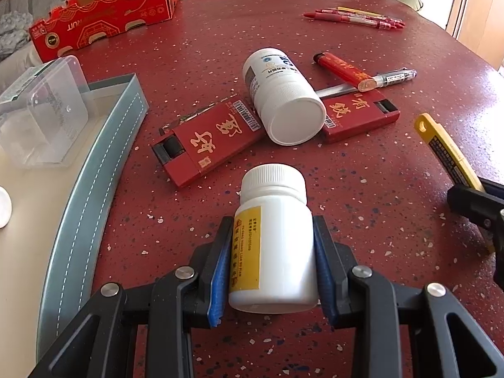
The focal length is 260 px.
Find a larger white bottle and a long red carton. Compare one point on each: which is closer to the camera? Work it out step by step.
Larger white bottle: pixel (283, 94), depth ~ 14.1 cm
Long red carton: pixel (108, 15), depth ~ 31.5 cm
Depths: 14.1 < 31.5
Closer to the camera: larger white bottle
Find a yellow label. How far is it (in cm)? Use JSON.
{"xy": [247, 250], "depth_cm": 8.9}
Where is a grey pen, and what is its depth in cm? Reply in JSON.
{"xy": [395, 78], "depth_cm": 20.8}
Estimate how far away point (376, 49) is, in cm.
26.5
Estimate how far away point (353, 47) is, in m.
0.27
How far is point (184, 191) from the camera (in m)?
0.14
